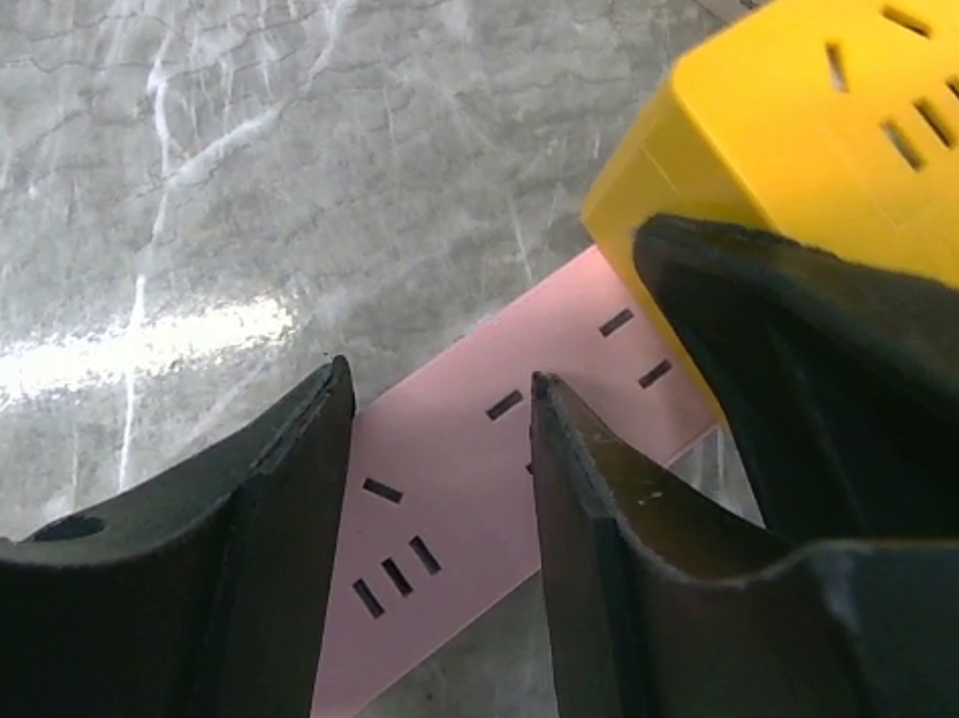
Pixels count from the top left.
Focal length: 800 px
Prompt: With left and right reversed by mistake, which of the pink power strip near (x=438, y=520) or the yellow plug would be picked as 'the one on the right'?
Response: the pink power strip

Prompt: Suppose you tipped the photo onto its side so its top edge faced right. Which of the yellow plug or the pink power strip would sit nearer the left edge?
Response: the pink power strip

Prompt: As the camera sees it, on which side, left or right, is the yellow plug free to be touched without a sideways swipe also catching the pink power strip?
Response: right

